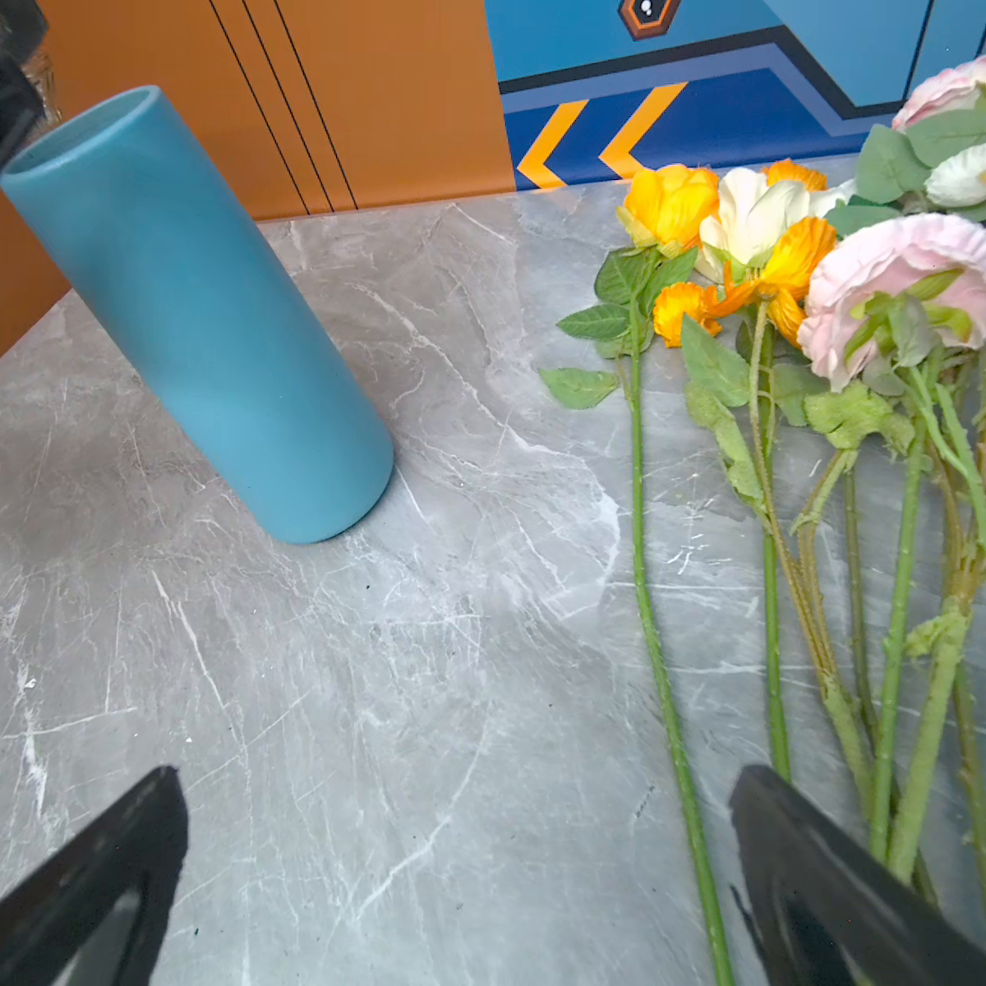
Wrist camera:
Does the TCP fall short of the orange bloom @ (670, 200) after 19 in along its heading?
No.
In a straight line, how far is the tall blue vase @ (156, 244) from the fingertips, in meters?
0.216 m.
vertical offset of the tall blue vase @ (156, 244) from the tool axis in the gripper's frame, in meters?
Up: 0.066 m.
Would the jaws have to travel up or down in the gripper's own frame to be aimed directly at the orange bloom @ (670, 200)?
Up.
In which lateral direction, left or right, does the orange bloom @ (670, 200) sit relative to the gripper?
Right.
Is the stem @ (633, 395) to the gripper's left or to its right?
Right.
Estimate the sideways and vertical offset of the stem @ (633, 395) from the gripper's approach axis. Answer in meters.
Right: 0.112 m, down: 0.024 m.
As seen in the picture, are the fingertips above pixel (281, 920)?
Yes.
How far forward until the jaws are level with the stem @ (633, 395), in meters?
0.263 m.
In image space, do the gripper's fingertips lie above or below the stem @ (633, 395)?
Below.
